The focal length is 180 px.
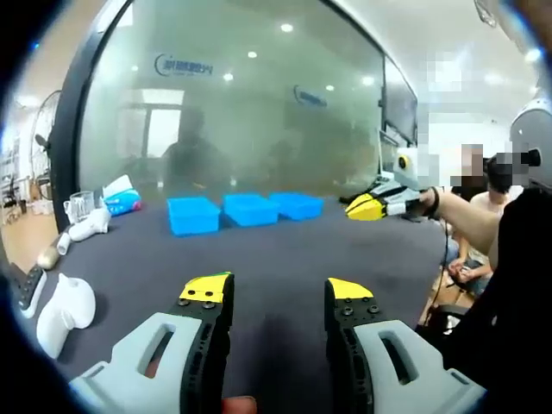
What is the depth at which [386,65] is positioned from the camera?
2.054 feet

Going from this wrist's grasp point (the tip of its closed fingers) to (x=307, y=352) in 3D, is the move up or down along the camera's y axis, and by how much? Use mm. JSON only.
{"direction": "down", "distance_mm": 98}

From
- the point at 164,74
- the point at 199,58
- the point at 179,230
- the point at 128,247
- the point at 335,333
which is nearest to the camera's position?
the point at 335,333

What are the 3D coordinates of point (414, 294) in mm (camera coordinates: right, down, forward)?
(210, 148, 206)

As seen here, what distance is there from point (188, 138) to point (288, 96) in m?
0.49

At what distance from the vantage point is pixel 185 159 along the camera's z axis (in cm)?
58.1

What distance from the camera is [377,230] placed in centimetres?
50.3

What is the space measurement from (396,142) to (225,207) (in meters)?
1.08

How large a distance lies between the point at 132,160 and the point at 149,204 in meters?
0.17

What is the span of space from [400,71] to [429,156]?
1004 mm

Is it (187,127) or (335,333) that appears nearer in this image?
(335,333)

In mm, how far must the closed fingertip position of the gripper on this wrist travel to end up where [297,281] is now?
153

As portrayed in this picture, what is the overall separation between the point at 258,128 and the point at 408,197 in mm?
633

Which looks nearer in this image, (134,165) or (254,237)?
(254,237)

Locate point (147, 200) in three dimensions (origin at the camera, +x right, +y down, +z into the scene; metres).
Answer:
(-0.483, -0.003, 0.529)

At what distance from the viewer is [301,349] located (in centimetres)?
13.7

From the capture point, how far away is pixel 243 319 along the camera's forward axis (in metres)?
0.17

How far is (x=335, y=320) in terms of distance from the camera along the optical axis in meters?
0.07

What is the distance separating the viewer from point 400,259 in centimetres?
32.3

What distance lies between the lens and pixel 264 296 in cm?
21.9

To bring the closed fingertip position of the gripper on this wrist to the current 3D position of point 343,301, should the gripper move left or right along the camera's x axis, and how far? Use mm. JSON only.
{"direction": "right", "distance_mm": 33}

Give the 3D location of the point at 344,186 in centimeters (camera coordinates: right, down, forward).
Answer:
(40.0, -9.5, 113.4)

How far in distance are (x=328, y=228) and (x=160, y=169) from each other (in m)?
0.59

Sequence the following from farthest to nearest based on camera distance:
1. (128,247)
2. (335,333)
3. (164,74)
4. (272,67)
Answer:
(272,67), (164,74), (128,247), (335,333)

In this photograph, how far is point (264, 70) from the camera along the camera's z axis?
0.66 metres

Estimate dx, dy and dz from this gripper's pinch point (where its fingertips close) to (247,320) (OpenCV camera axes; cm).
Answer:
(-3.6, 8.4, 4.9)

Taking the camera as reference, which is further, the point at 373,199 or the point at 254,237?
the point at 254,237
